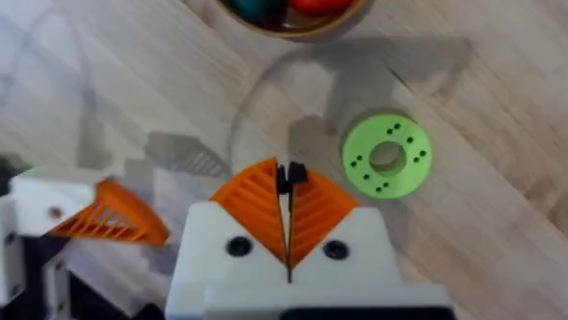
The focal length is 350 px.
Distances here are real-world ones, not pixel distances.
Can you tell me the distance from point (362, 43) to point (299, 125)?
104 mm

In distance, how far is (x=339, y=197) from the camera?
0.554ft

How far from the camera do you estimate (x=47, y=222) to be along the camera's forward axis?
227mm

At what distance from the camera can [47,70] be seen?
382 mm

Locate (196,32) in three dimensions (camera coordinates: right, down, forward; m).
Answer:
(-0.090, -0.132, 0.356)

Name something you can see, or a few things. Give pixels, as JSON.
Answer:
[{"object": "small dark screw", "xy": [292, 172]}]

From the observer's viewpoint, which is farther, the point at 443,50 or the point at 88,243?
the point at 88,243

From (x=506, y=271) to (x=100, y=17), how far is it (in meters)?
0.52

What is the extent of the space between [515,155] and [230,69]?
30.8 cm

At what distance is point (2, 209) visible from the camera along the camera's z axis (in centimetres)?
21.5

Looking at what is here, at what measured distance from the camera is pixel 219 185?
40.1 centimetres

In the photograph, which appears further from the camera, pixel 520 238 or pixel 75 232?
pixel 520 238

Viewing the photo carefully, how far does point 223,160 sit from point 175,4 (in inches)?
6.64

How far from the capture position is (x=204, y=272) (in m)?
0.13

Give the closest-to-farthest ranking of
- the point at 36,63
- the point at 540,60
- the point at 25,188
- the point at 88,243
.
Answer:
the point at 25,188 → the point at 540,60 → the point at 36,63 → the point at 88,243

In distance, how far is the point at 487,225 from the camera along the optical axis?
38.3 cm

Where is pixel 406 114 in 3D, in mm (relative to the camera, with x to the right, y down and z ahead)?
(125, -47, 359)

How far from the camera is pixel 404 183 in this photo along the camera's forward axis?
359 mm
